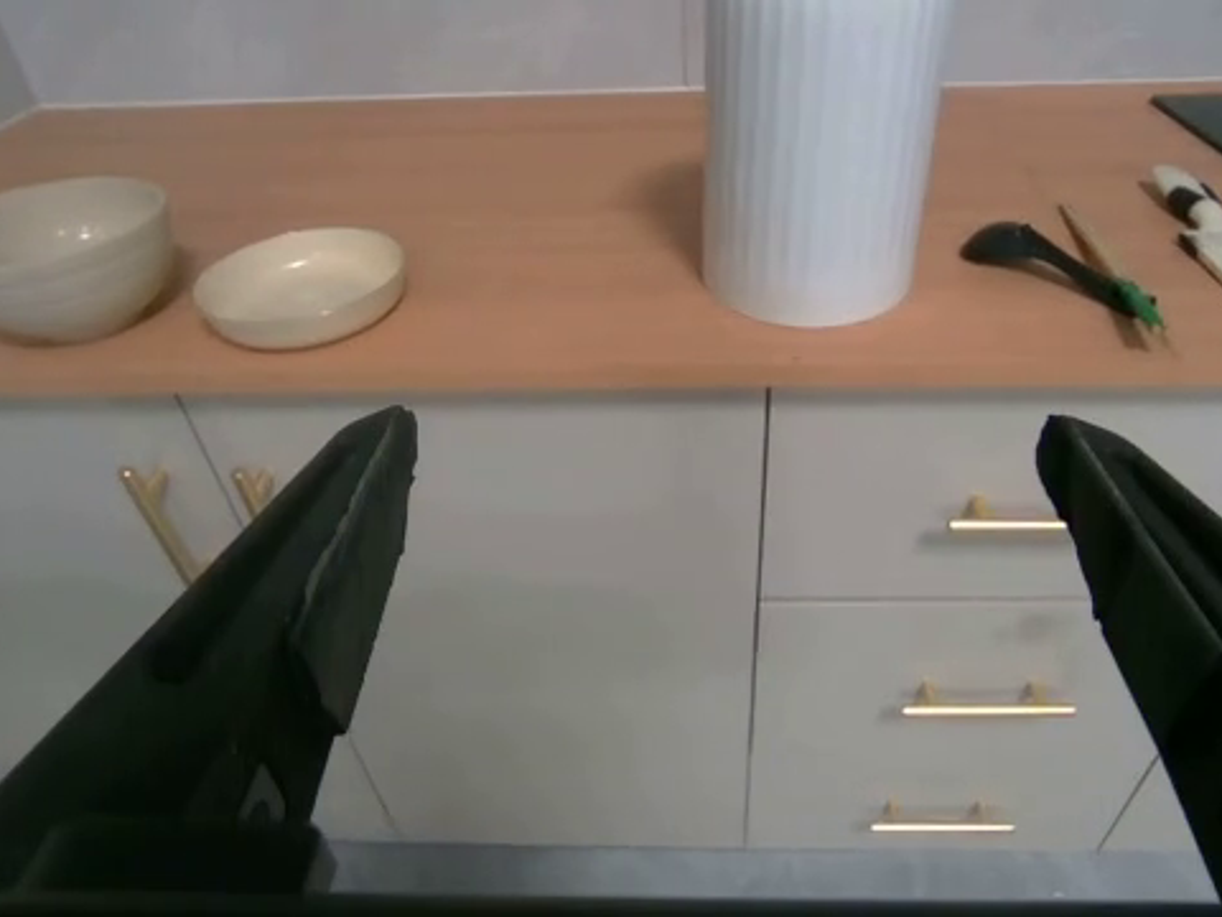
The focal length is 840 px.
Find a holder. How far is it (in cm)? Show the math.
Position in the image: (823, 154)
Edges: (706, 164), (930, 164)
Apparent span = 930 - 706 = 224 px
Physical span ~ 12.2 cm
Depth = focal length * physical span / apparent span = 840 * 12.2 / 224 = 45.8 cm
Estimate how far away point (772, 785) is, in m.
0.807
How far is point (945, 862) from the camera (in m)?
0.957
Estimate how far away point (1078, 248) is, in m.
0.571
